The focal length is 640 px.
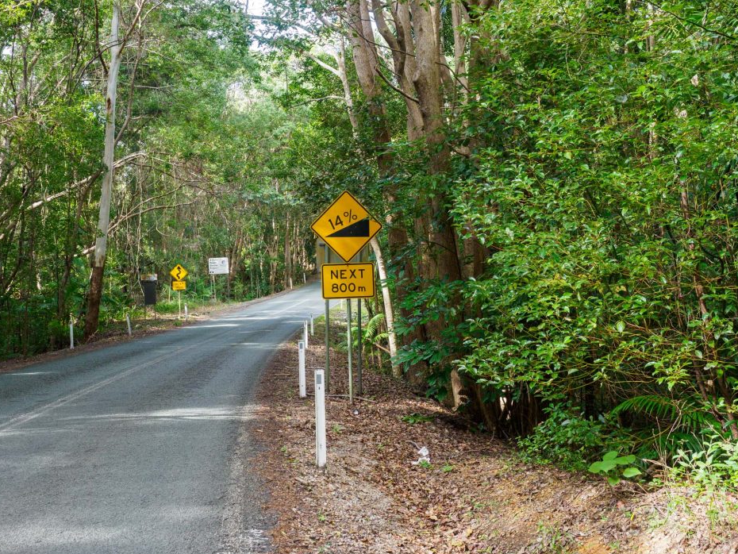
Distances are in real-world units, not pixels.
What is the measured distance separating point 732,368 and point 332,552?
3.85 metres

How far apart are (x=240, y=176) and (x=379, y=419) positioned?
22749mm

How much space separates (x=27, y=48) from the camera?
2174 cm

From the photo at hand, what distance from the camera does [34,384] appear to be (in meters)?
12.8

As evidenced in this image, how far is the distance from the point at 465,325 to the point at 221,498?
4.17m

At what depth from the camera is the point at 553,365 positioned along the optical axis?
688 centimetres

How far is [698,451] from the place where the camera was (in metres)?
5.72

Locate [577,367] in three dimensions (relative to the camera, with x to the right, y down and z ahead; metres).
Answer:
(2.05, 0.89, 6.35)

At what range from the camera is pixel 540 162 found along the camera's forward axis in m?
7.89

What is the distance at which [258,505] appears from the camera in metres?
5.87

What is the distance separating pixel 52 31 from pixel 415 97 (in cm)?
1737

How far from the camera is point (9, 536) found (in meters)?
4.97

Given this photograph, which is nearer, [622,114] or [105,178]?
[622,114]

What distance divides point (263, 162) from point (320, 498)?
26.4 m

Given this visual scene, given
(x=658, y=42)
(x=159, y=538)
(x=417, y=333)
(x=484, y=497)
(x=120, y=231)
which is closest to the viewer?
(x=159, y=538)

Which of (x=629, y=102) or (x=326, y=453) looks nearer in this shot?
(x=629, y=102)

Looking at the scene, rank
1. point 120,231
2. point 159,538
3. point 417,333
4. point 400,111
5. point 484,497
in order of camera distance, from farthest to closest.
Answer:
point 120,231
point 400,111
point 417,333
point 484,497
point 159,538

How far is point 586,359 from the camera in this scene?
712 centimetres

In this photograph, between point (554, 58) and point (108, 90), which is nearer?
point (554, 58)

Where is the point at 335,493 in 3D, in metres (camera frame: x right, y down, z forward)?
(-0.35, 2.22, 6.61)

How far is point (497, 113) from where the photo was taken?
298 inches

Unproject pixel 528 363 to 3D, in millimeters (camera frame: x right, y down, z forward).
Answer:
(1640, 896, 6654)

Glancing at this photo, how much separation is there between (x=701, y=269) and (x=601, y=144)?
1.45 metres
